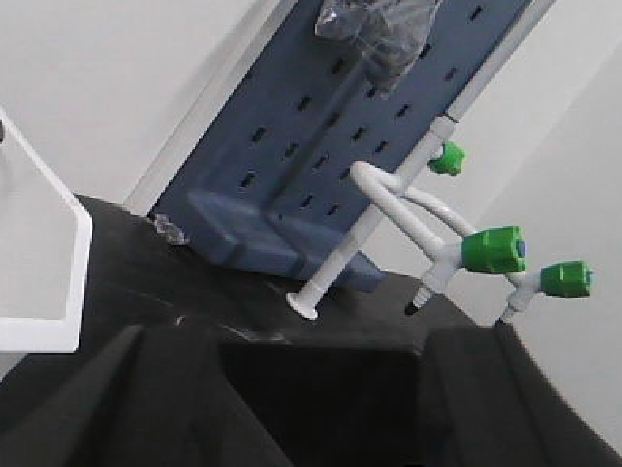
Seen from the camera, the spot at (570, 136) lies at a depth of 57.7 inches.
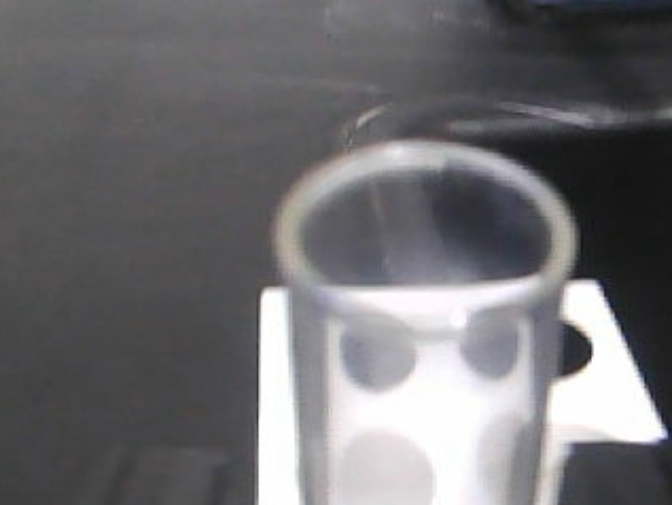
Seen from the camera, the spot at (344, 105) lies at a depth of 18.8 inches.
